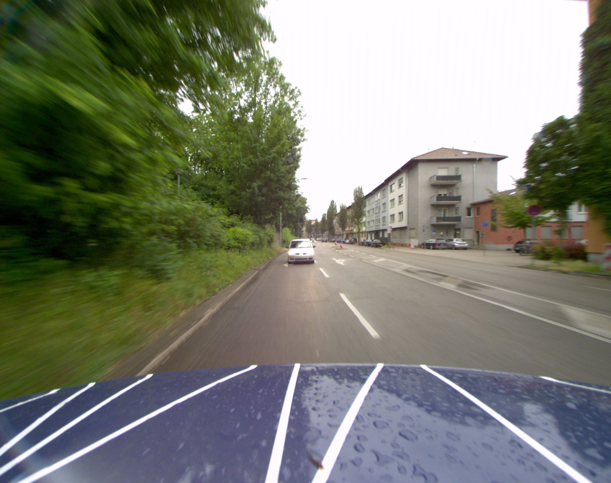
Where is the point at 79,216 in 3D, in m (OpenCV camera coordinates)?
(-3.34, -0.36, 3.51)

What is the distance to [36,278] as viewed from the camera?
133 inches

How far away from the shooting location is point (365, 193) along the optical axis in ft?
204

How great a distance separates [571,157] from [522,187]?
6.81 feet

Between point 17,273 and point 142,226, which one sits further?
point 142,226

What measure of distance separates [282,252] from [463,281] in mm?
20239

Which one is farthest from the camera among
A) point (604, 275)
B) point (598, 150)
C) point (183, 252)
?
point (598, 150)

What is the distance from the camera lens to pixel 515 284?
9012 mm

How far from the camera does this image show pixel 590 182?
13.8 meters

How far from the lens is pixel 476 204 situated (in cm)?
3635

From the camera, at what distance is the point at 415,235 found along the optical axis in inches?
1526

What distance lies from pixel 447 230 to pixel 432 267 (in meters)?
27.3

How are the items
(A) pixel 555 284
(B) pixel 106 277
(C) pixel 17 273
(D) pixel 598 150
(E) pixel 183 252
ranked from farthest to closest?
(D) pixel 598 150 > (A) pixel 555 284 > (E) pixel 183 252 > (B) pixel 106 277 > (C) pixel 17 273

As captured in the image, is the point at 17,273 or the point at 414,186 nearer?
the point at 17,273

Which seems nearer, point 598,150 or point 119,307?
point 119,307

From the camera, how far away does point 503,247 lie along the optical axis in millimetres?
32245

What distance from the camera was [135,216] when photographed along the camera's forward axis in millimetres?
4464

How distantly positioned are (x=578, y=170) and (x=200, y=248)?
1634 cm

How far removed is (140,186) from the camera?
4003mm

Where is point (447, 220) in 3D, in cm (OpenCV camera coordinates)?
(2004, -302, 3543)

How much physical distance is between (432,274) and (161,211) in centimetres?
1082

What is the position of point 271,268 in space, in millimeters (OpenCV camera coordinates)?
(-1952, 1538, 13827)

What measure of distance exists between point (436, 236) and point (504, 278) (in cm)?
2892
